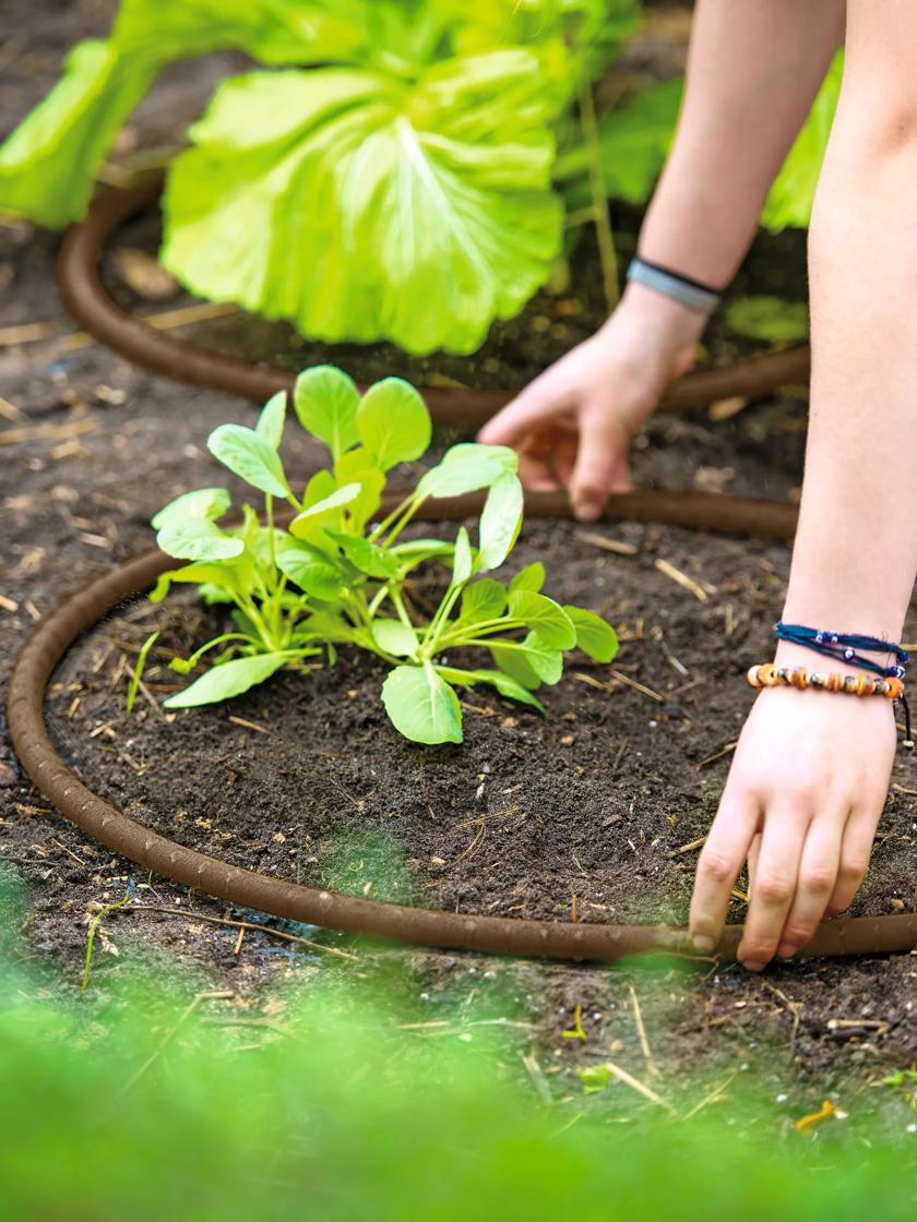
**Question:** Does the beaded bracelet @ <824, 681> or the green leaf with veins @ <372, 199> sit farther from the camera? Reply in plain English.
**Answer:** I'd go with the green leaf with veins.

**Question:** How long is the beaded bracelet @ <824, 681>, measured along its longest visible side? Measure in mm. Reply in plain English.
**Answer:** I'd say 58 mm.

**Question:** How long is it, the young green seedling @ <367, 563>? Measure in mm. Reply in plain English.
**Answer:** Around 198 mm, longest side.

